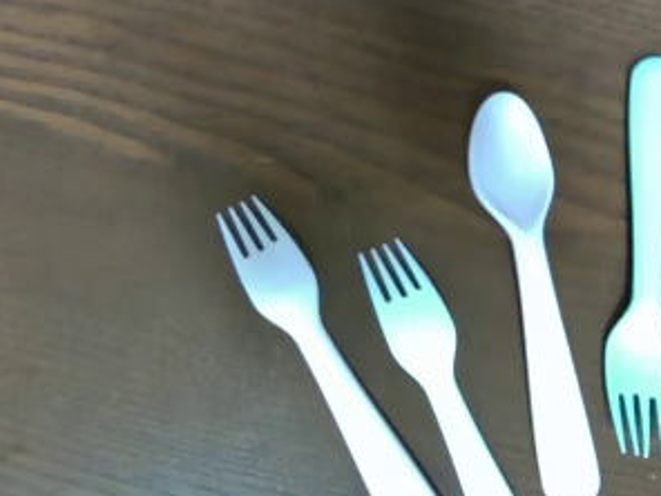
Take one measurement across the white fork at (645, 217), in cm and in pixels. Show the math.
Actual size ≈ 16.0 cm
Opposite edges: (634, 454), (653, 56)
Size in pixels = √((653 − 634)² + (454 − 56)²) = 398 px
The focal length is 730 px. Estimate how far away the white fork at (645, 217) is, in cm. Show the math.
Distance = focal length × actual size ÷ size in pixels = 730 × 16.0 ÷ 398 = 29.3 cm
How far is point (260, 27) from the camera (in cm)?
29.9
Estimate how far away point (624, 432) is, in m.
0.277
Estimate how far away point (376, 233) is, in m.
0.288
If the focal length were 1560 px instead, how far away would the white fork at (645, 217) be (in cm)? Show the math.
Distance = focal length × actual size ÷ size in pixels = 1560 × 16.0 ÷ 398 = 62.7 cm
